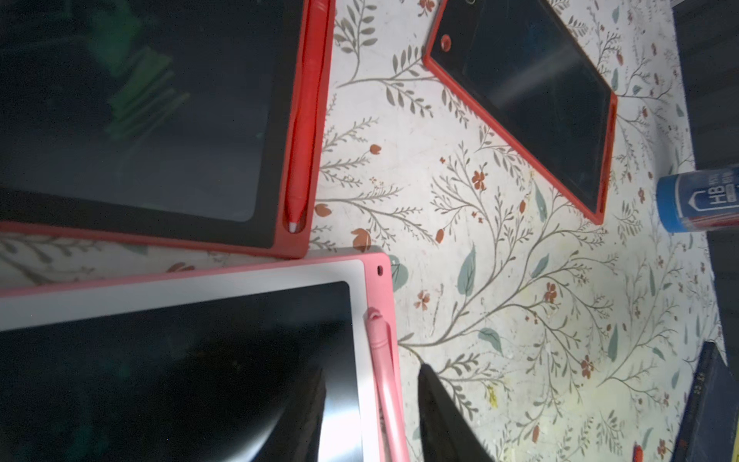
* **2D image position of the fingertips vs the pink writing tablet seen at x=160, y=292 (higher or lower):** lower
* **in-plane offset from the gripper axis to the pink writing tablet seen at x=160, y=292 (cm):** 7.5 left, 2.8 up
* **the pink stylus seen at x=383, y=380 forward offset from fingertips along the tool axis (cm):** 2.0
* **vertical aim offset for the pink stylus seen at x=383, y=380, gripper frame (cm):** 3.0 down
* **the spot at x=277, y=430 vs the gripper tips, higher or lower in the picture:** lower
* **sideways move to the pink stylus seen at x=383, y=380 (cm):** 0.7 right
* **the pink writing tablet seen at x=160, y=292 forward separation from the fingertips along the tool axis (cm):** 1.1
